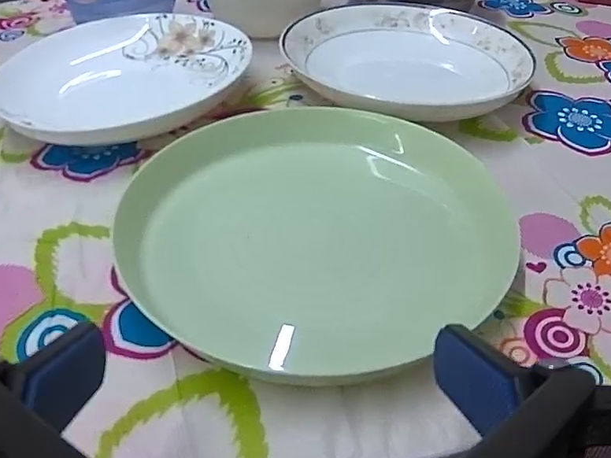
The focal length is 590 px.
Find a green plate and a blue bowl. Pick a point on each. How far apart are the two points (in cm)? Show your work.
Green plate: at (301, 246), depth: about 27.3 cm
Blue bowl: at (135, 1), depth: about 44.9 cm
Difference in the image plane: about 22.0 cm
Depth difference = 44.9 - 27.3 = 17.6 cm
Straight-line distance = sqrt(difference in the image plane^2 + depth difference^2) = sqrt(22.0^2 + 17.6^2) = 28.2 cm
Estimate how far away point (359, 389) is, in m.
0.208
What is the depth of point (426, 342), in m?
0.224
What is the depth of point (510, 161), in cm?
32.9
